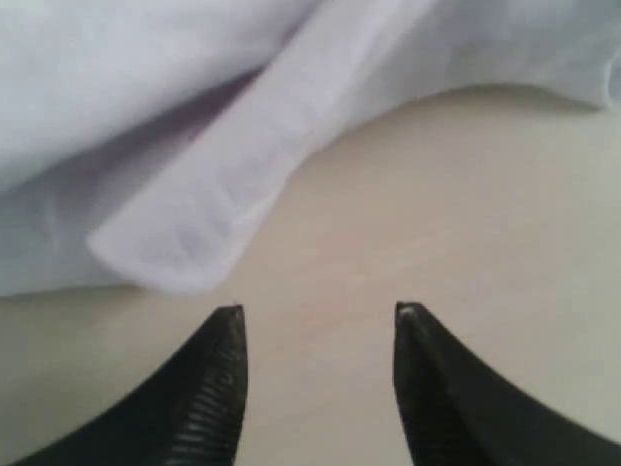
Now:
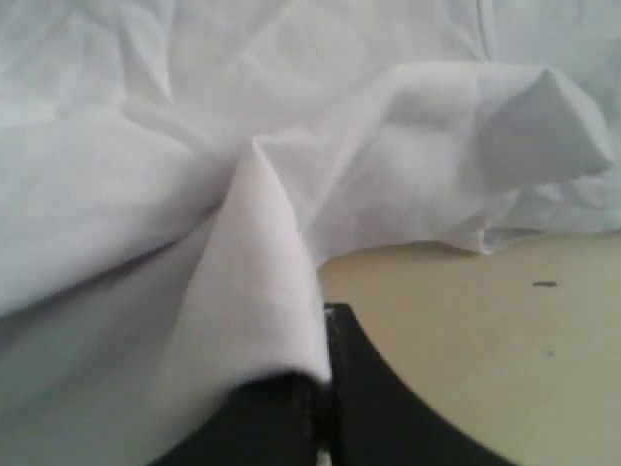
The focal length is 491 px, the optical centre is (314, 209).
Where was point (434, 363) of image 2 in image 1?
[548, 239]
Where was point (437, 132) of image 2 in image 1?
out of view
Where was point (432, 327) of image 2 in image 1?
[545, 198]
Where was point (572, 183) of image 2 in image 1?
out of view
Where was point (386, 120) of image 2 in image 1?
out of view
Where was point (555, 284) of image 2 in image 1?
out of view
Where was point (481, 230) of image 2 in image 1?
[609, 73]
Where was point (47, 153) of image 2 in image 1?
out of view
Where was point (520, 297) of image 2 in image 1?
out of view
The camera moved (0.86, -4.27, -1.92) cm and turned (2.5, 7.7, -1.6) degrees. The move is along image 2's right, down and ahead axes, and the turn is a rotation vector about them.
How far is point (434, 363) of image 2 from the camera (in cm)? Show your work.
Match in image 1: (548, 239)
Lens distortion: small
Corrected for the turn = (548, 239) rotated by (-2.5, -7.7, 1.6) degrees = (471, 264)
Parallax in y = 264 - 363 = -99 px
Pixels from centre = 264 - 209 = 55 px
Depth = (focal length * move down - pixels from centre * move ahead) / parallax = (491 * (-4.27) - 55 * (-1.92)) / (-99) = (-2096.57 - (-105.6)) / (-99) = -1990.97 / (-99) = 20.1 cm
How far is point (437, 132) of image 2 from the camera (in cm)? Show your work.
Match in image 1: out of view, so can't triangulate
Depth: about 17.8 cm
